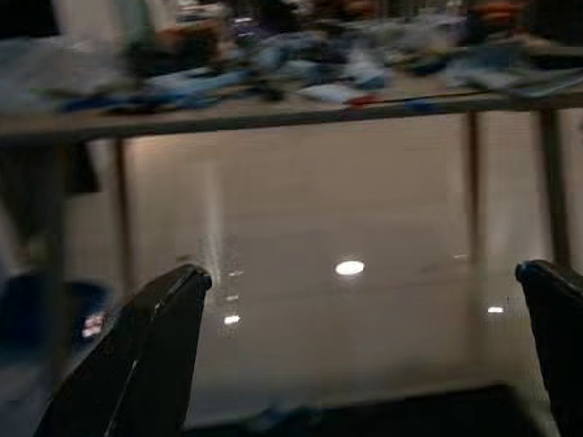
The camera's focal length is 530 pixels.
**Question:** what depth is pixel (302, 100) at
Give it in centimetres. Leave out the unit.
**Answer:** 83.5

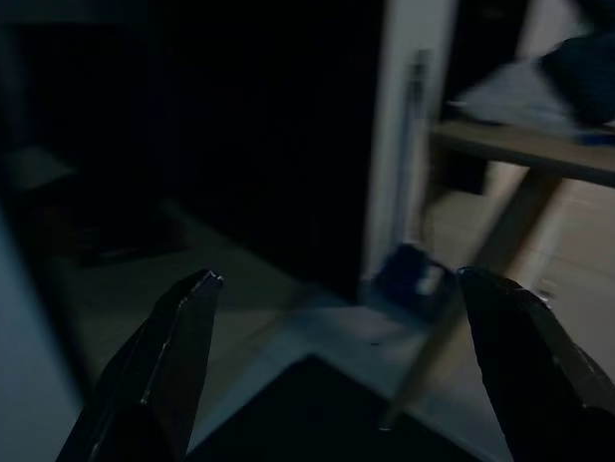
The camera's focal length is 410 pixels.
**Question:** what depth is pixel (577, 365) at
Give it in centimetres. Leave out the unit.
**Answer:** 7.0

